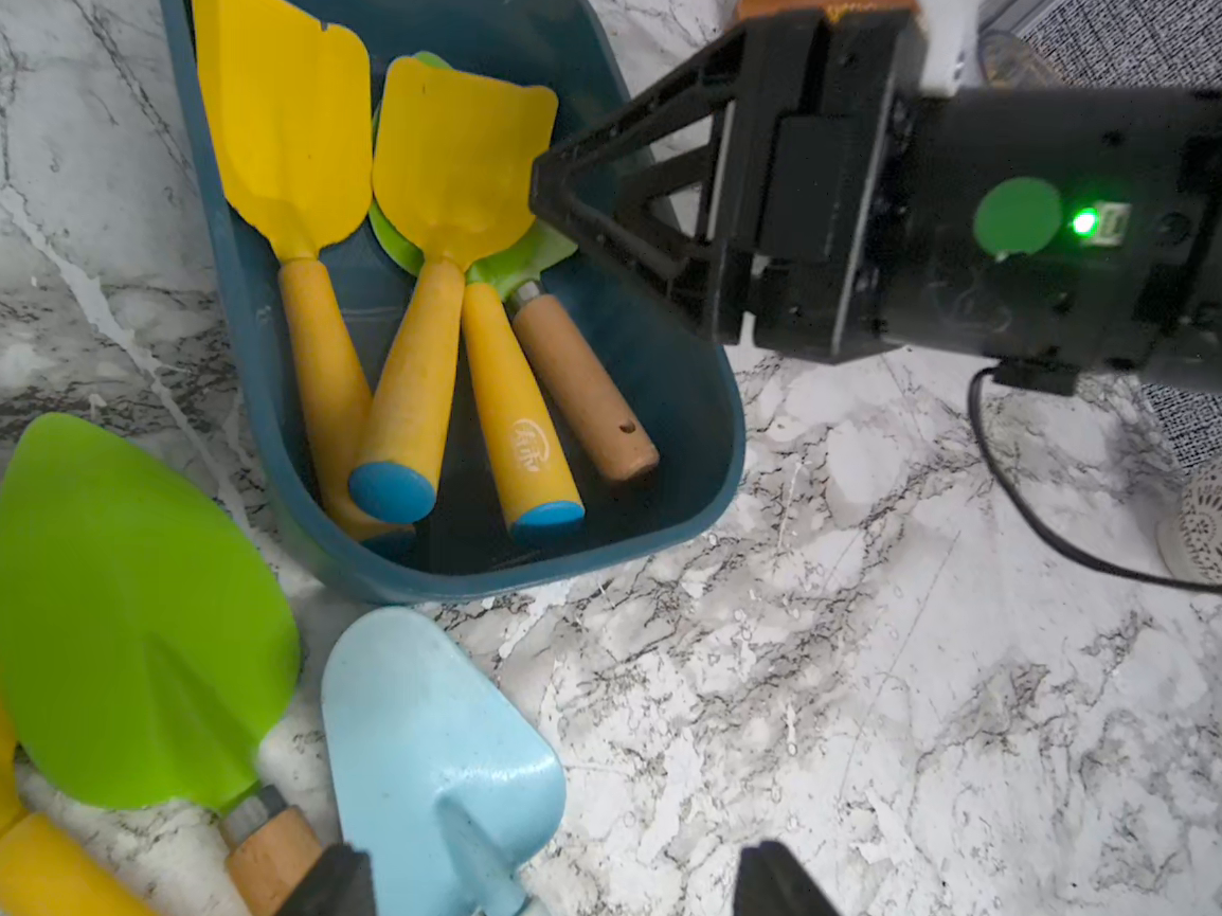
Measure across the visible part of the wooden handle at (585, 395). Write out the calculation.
Real size ≈ 7.5 cm
Edge pixels: (527, 303), (637, 476)
Size in pixels = √((637 - 527)² + (476 - 303)²) = 205 px
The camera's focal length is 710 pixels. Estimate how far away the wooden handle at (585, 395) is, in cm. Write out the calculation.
Distance = focal length × real size / size in pixels = 710 × 7.5 / 205 = 26.0 cm
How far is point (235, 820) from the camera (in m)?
0.187
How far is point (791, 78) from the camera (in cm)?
15.5
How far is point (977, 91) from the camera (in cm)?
15.1
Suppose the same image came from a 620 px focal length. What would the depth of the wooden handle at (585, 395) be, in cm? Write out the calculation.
Distance = focal length × real size / size in pixels = 620 × 7.5 / 205 = 22.7 cm
